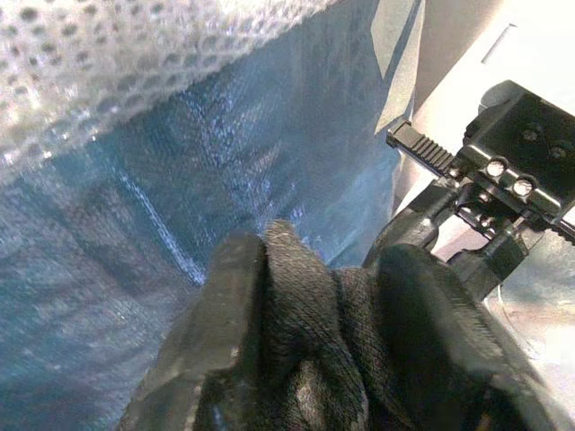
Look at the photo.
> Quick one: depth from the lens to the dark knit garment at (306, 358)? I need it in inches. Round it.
3
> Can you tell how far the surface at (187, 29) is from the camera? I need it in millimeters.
133
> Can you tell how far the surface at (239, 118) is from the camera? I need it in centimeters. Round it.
20
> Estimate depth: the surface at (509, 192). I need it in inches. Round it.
5
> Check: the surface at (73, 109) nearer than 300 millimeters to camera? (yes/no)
yes
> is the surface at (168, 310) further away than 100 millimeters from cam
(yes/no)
yes
